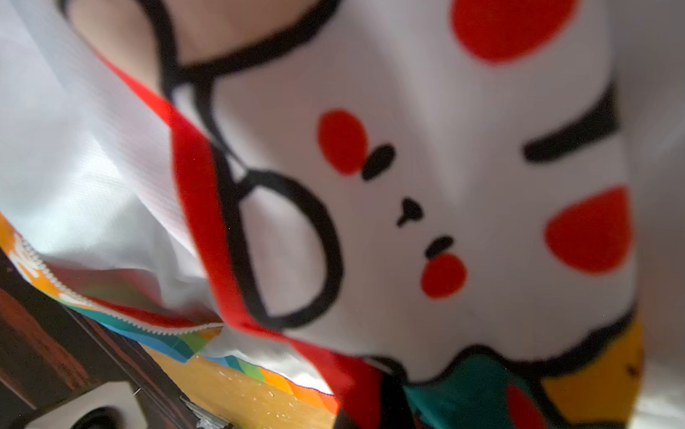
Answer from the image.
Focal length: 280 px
1. Estimate the distance from the camera to point (95, 183). Reply in plain English.
0.183 metres.
2. What's the depth of point (107, 409) in this frame? Reply in plain English.
0.148 metres, roughly.
3. Which is closest to the camera between point (111, 391) and point (86, 169)? Reply in plain English.
Point (111, 391) is nearer.
4. Can you see whether point (117, 366) or point (337, 392) is farther from the camera? Reply in plain English.
Probably point (117, 366).
